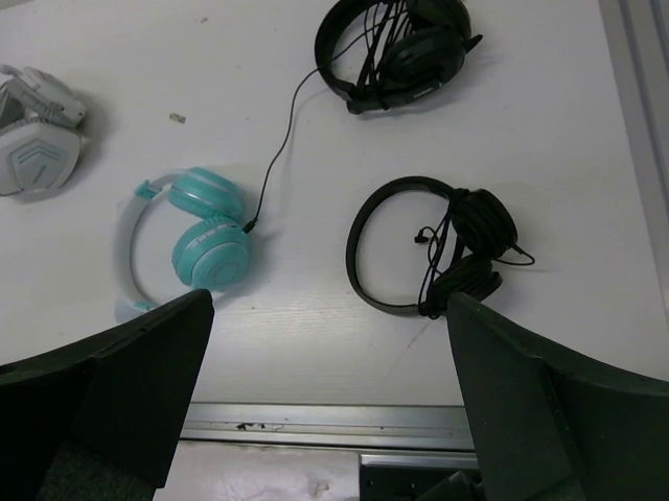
The distance between the lens and pixel (187, 290) is 511 millimeters.
The distance between the lens and pixel (456, 302) is 140 millimeters.
The distance between the lens and pixel (55, 314) is 559 millimeters.
The distance between the lens and pixel (232, 396) is 463 millimeters.
